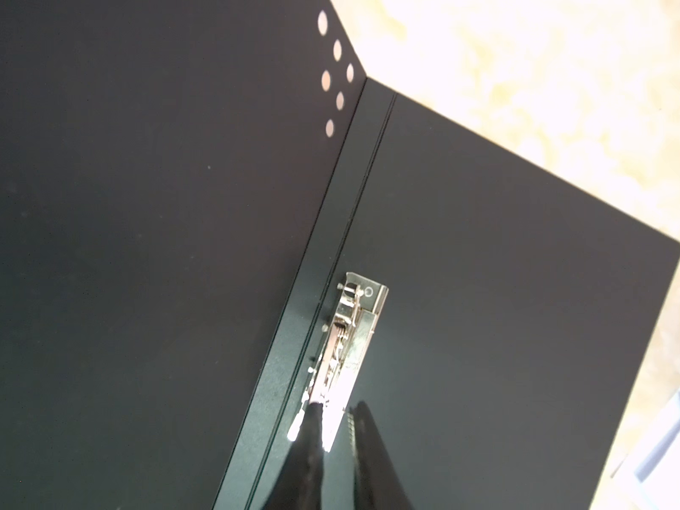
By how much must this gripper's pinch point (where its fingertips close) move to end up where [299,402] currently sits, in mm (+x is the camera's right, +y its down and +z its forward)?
(-21, 30, 73)

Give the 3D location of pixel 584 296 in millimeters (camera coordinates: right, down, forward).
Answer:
(166, 27, 196)

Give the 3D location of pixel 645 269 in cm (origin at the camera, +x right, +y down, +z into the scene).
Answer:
(21.5, 0.9, 20.3)

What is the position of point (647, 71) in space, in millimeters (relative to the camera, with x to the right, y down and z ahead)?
(207, -116, 195)

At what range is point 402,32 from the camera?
0.167m

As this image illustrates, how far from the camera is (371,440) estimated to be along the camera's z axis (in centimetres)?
7.4

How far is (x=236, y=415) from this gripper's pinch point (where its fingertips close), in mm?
87

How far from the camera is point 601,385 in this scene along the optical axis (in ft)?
0.665

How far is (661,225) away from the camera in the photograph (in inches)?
8.04

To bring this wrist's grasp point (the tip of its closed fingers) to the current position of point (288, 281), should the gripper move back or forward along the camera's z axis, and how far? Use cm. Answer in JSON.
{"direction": "forward", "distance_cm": 6.3}

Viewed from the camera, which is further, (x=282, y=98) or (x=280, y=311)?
(x=280, y=311)

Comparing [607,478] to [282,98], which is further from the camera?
[607,478]

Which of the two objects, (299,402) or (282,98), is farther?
(299,402)

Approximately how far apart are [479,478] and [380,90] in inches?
9.42

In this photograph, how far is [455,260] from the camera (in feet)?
0.586

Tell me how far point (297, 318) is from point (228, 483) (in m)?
0.097

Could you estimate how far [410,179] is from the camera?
171 millimetres

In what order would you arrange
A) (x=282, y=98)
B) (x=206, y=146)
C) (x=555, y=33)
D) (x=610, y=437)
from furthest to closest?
(x=610, y=437) > (x=555, y=33) > (x=282, y=98) > (x=206, y=146)

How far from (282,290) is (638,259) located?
0.244 metres

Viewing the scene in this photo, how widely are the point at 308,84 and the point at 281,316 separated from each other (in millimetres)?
110

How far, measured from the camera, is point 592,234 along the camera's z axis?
0.194 meters

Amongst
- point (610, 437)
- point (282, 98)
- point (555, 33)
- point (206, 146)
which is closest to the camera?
point (206, 146)

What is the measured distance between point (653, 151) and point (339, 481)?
0.962ft

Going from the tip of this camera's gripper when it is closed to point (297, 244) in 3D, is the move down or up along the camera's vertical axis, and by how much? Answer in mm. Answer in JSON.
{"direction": "up", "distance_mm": 56}

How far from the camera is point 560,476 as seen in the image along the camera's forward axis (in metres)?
0.201

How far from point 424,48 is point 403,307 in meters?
0.145

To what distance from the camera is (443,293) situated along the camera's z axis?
0.586ft
